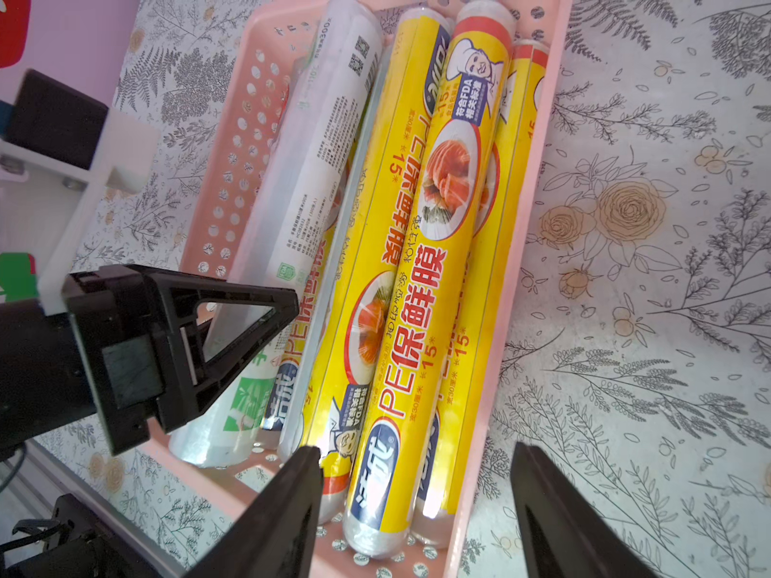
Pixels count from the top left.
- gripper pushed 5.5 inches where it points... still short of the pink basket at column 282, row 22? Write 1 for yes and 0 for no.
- 1
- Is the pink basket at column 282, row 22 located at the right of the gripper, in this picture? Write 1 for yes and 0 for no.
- 0
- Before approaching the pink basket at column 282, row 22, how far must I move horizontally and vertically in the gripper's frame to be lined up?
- 4.3 inches to the left, 5.8 inches up
